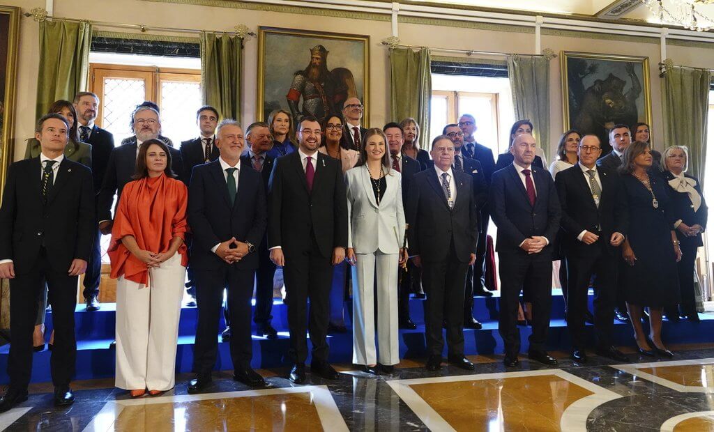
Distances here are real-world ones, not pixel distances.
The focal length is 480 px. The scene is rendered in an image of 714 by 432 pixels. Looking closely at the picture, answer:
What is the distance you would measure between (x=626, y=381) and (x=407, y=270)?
1.75 meters

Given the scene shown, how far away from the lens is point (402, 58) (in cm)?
614

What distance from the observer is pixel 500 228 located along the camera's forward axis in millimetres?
3709

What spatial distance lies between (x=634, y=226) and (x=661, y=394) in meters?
1.51

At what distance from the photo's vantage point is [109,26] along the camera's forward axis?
550 cm

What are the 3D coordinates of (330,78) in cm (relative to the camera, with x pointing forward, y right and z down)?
(596, -32, -171)

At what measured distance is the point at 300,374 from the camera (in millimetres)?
3217

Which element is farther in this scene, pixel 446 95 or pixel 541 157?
pixel 446 95

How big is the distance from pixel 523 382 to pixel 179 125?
552 centimetres

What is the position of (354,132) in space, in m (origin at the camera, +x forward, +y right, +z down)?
(4.09, -0.02, -0.71)

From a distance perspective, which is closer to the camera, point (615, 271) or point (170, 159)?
point (170, 159)

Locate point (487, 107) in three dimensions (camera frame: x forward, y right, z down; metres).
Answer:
(7.54, 2.05, -1.70)

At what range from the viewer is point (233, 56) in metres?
5.72

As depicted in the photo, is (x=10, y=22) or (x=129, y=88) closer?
(x=10, y=22)

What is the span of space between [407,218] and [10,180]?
256 centimetres

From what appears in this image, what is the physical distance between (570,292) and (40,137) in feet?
12.9

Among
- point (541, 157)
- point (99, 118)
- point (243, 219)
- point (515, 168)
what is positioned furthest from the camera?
point (99, 118)

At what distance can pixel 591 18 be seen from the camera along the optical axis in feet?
22.1

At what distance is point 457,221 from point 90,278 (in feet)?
9.66

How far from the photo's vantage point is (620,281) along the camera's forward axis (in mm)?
4164

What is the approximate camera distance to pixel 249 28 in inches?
231

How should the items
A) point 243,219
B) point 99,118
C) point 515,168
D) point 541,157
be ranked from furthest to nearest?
point 99,118
point 541,157
point 515,168
point 243,219

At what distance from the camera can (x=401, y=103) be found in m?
6.05
